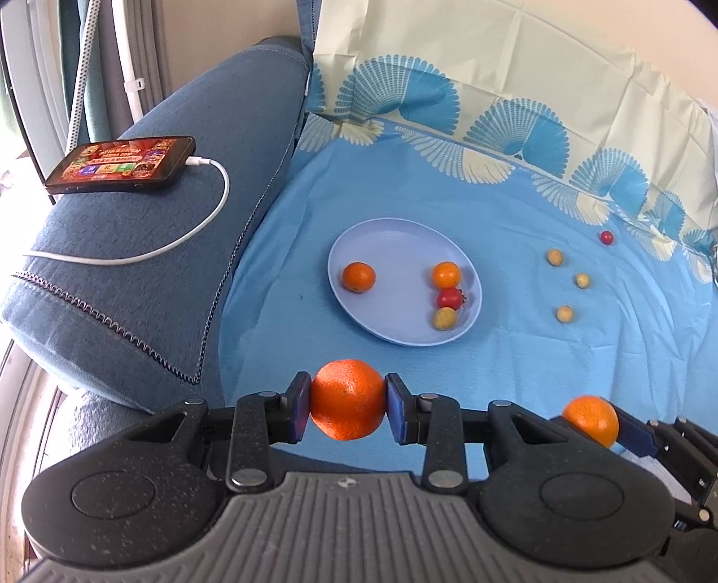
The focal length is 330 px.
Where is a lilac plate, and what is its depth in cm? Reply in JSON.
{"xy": [402, 250], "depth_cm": 43.5}
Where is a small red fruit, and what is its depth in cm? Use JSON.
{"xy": [452, 298], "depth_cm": 38.4}
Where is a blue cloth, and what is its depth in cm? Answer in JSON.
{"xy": [617, 328], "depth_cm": 42.0}
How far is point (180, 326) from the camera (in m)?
0.246
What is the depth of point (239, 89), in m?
0.386
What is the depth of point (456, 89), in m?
0.543
